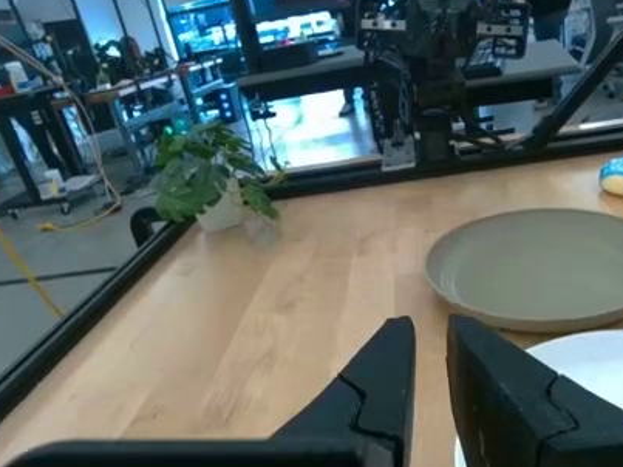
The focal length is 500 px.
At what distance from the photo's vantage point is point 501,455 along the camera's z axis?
2.66 inches

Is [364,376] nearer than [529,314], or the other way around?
[364,376]

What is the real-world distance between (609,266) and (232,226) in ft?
1.553

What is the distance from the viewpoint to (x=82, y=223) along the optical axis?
11.793ft

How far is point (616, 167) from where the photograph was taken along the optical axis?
534mm

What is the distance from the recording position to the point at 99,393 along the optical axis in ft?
1.370

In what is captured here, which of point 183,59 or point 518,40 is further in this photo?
point 183,59

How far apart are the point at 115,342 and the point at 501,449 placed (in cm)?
47.6

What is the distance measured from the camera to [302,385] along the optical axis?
1.188 ft

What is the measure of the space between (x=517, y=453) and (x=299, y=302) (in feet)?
1.366

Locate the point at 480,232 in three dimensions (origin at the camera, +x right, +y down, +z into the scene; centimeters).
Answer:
(16.9, -0.1, 48.4)

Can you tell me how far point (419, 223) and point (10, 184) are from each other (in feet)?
13.473

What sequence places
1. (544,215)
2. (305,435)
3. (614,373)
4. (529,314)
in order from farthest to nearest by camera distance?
(544,215), (529,314), (614,373), (305,435)

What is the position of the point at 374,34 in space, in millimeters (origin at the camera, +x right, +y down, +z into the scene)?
(71, -218, 548)

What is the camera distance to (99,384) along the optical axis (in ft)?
1.410

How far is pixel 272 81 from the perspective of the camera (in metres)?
1.190

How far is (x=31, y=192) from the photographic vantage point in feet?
12.521

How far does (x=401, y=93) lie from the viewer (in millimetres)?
689

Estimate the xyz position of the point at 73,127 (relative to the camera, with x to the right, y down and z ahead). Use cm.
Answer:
(-170.1, -76.6, 387.8)

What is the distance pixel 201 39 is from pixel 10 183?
5.851 ft

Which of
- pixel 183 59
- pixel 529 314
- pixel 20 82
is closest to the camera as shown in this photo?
pixel 529 314

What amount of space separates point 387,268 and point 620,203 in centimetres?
27.0

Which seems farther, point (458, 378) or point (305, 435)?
point (458, 378)
